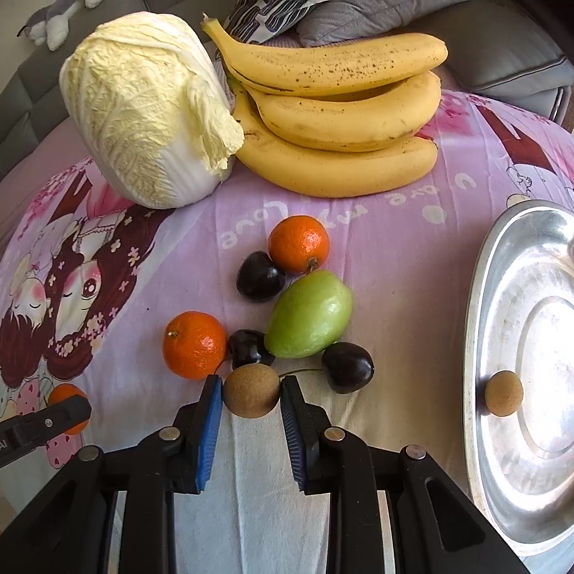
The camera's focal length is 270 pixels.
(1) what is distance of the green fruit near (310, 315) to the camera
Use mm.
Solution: 131 mm.
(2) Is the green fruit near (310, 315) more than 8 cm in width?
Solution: No.
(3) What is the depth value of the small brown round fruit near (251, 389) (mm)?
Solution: 112 mm.
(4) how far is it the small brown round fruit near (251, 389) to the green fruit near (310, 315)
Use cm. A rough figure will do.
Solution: 5 cm.
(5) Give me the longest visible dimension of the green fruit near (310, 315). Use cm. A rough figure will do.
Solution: 5 cm.
